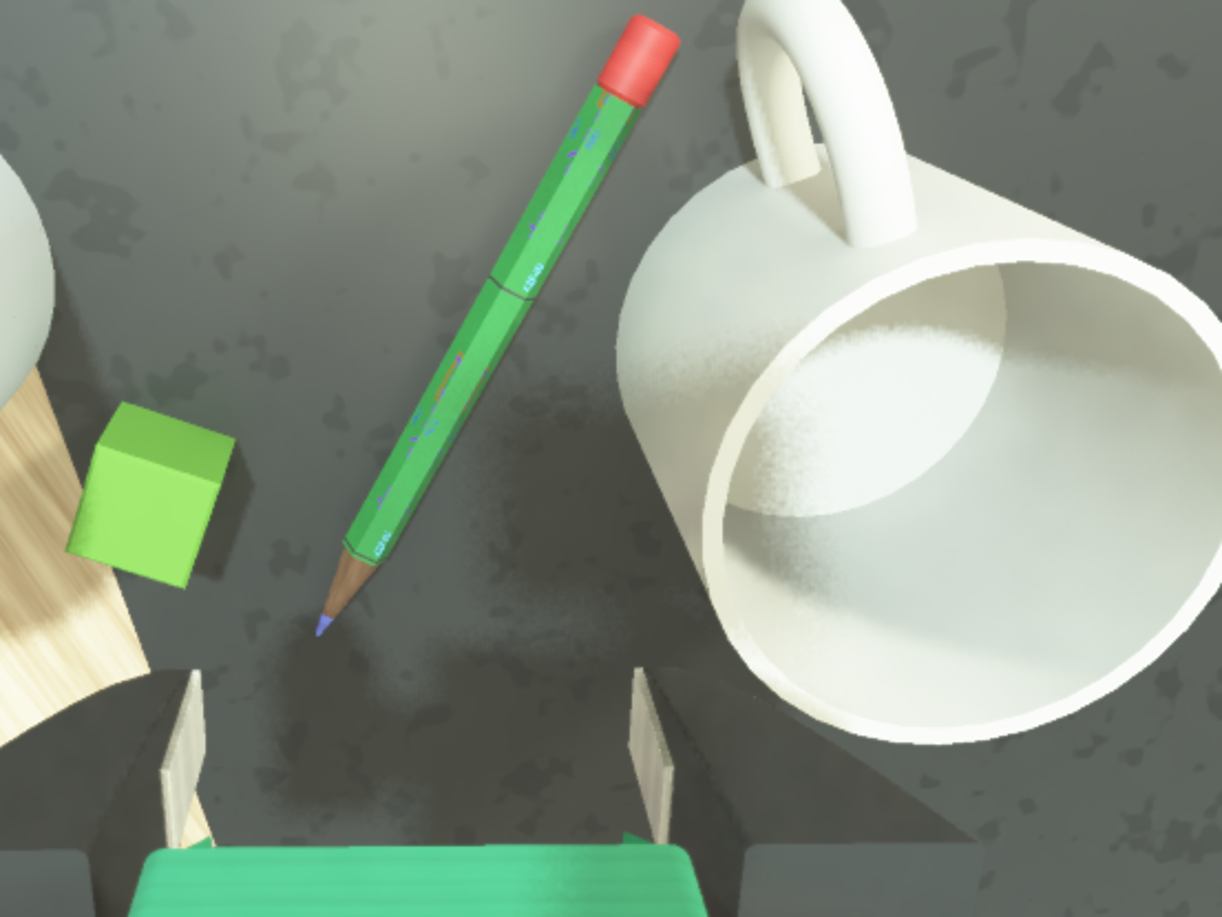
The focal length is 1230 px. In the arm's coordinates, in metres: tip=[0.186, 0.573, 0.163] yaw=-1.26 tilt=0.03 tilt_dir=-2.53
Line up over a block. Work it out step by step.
Block: at (149, 493)
Where the gripper would land: (413, 456)
Error right in the image ~ -0.051 m
Error up in the image ~ -0.001 m
Image right, in the arm's axes = (cos(yaw), sin(yaw)) = (cos(-1.26), sin(-1.26)) = (0.306, -0.952)
Image up, in the arm's axes = (-sin(yaw), cos(yaw)) = (0.952, 0.306)
Move = error right * image right + error up * image up = -0.051 * (0.306, -0.952) + (-0.001) * (0.952, 0.306) = (-0.017, 0.048) m
Target = tip + move = (0.186, 0.573) + (-0.017, 0.048) = (0.169, 0.621) m
Length of the move = sqrt((-0.017)**2 + 0.048**2) = 0.051 m
Lined up already (within 0.02 m)? 0.051 >= 0.02, so no
